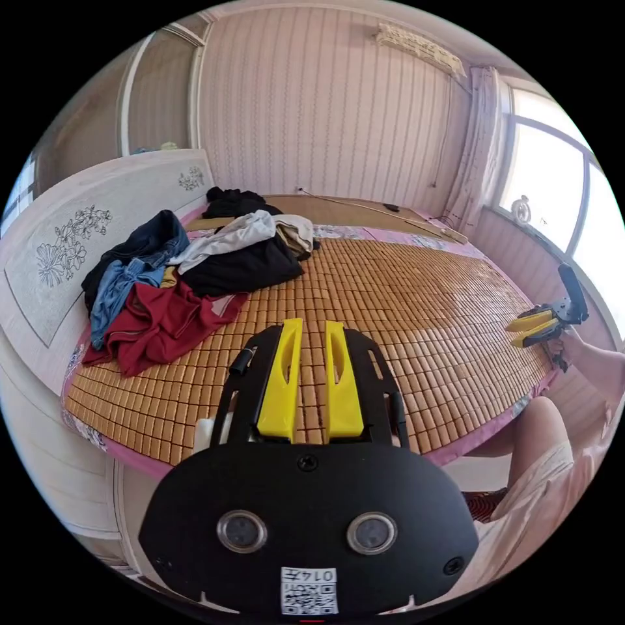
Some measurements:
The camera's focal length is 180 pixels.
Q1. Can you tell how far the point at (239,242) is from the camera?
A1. It's 0.50 m away.

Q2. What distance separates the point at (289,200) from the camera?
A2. Around 1.36 m.

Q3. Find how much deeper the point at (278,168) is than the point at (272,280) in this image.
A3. Something like 0.87 m.

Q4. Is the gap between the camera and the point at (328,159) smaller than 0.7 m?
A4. No

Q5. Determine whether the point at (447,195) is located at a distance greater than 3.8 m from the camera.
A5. No

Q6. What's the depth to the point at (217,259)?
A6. Depth: 0.49 m.

